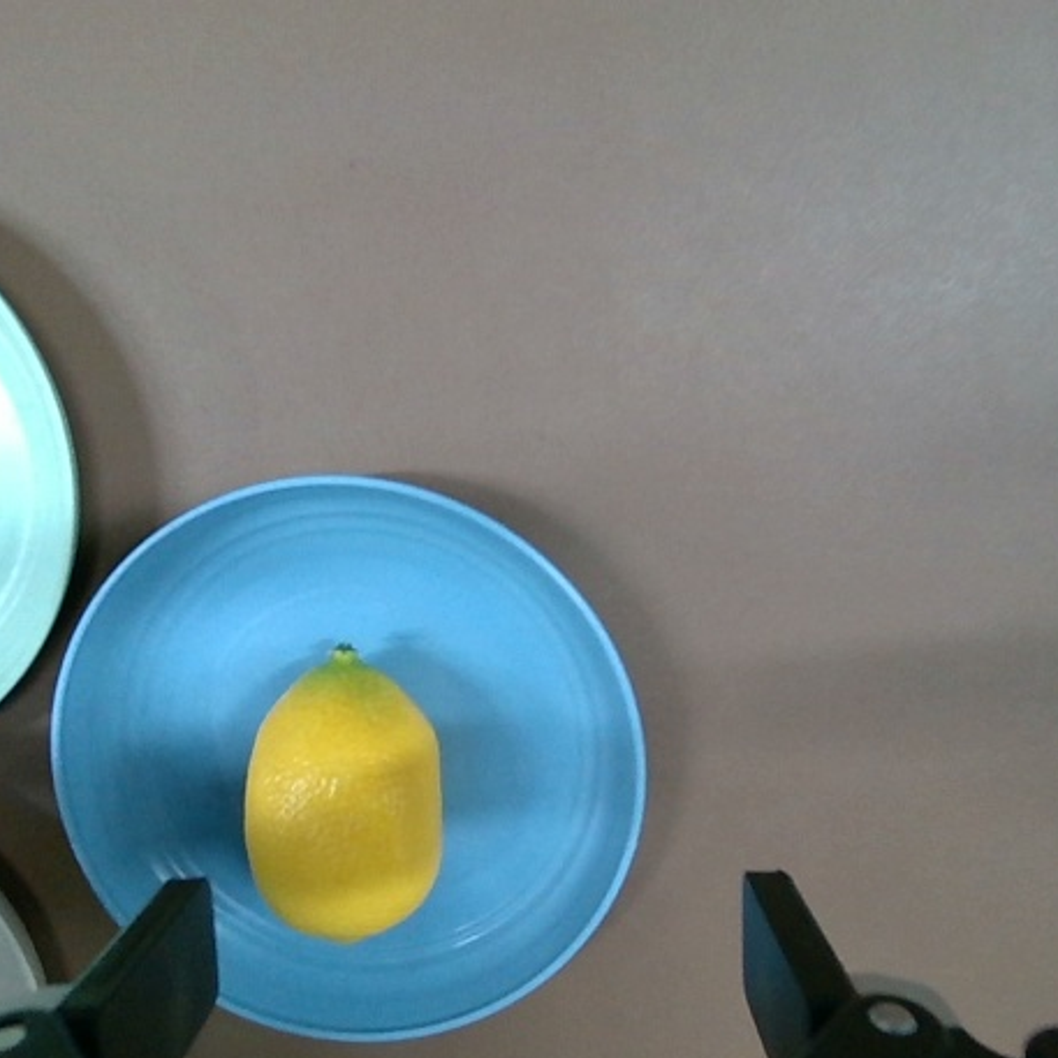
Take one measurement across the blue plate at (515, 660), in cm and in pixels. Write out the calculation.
Real size ≈ 19.3 cm
Edge pixels: (117, 567), (584, 943)
Size in the image = √((584 − 117)² + (943 − 567)²) = 600 px
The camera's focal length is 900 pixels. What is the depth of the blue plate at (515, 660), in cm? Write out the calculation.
Distance from the camera = focal length × real size ÷ size in the image = 900 × 19.3 ÷ 600 = 28.9 cm
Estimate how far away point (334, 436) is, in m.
0.298
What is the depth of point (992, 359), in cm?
28.6
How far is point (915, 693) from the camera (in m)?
0.305
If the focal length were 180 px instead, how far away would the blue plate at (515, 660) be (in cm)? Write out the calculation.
Distance from the camera = focal length × real size ÷ size in the image = 180 × 19.3 ÷ 600 = 5.8 cm
